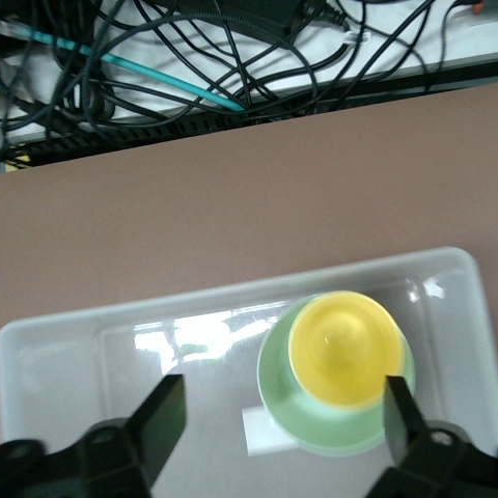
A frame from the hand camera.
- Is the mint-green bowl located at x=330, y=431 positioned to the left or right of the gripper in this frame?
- Right!
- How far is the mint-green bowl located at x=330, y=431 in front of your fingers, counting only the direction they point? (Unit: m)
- Approx. 0.117 m.
